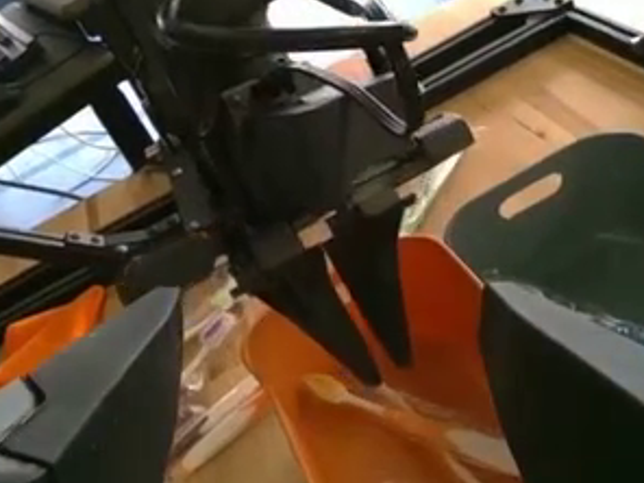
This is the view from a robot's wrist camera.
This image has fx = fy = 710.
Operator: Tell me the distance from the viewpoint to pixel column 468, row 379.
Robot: Roughly 17.9 in.
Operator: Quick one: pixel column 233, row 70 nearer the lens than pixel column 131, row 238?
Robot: Yes.
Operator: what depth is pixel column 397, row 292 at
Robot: Roughly 13.1 in.
